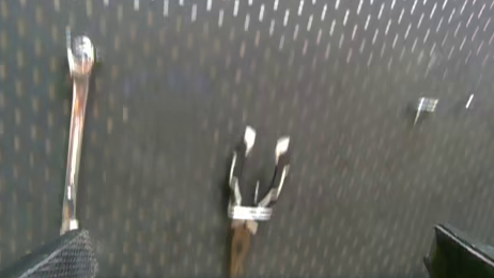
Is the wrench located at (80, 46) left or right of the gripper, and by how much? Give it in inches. left: 6.6 inches
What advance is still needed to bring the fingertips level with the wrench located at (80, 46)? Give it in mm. roughly 223 millimeters
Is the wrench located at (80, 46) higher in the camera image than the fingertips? yes
